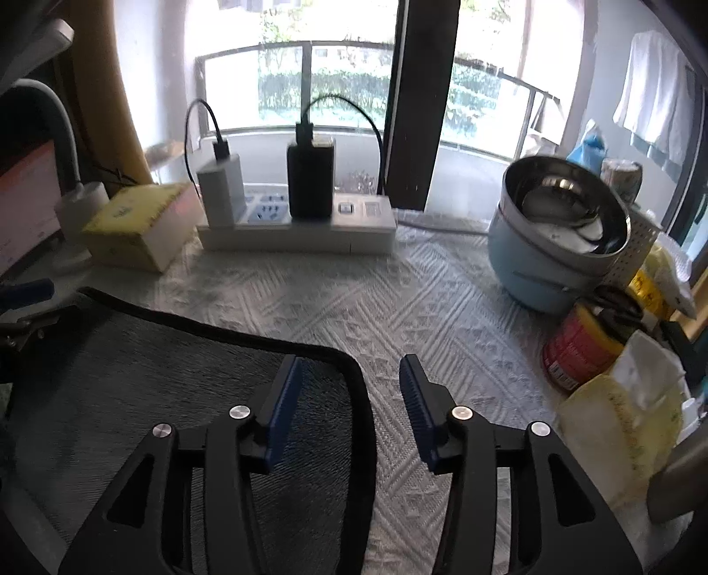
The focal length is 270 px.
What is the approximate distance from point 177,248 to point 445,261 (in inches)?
10.20

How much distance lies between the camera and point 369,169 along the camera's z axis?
1.60 meters

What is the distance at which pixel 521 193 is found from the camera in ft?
0.60

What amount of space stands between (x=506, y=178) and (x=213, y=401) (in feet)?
0.84

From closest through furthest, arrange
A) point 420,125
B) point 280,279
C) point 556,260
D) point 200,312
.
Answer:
1. point 556,260
2. point 200,312
3. point 280,279
4. point 420,125

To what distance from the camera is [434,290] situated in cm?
21.5

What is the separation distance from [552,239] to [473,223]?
14.5 centimetres

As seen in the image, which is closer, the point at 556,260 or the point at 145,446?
the point at 145,446

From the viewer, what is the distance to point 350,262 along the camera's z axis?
0.23 m

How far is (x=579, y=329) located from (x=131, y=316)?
322 mm

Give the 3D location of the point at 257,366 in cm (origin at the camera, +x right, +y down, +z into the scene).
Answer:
(-5.5, 4.6, 15.3)

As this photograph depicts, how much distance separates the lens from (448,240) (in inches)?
10.58

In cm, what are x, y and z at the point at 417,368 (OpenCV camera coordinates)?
(2.7, 3.2, 10.4)

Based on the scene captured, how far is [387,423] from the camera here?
137mm

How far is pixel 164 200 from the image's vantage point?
0.20m

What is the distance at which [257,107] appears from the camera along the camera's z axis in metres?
1.47

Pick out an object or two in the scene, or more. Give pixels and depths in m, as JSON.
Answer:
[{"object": "red can", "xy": [580, 349], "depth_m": 0.124}, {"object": "power strip", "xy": [297, 230], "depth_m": 0.228}, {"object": "towel", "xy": [155, 380], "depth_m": 0.133}]

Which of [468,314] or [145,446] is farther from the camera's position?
[468,314]
